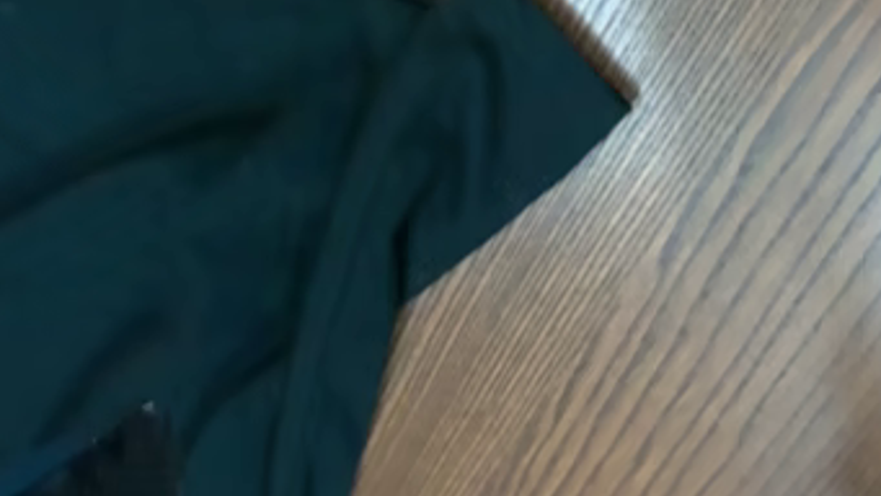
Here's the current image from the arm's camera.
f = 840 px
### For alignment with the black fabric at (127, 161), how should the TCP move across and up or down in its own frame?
18.0 centimetres to the left, 7.7 centimetres down

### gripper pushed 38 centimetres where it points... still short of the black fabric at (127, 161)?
no

